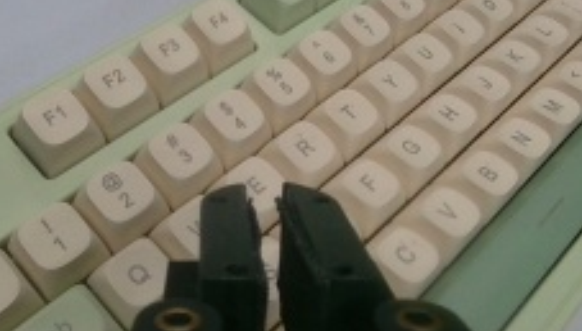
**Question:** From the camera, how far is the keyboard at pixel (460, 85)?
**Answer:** approx. 0.181 m

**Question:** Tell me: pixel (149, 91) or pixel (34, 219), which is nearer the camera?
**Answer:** pixel (34, 219)

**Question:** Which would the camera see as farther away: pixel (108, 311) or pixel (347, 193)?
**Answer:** pixel (347, 193)

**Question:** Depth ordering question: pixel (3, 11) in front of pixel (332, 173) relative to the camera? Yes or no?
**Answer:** no

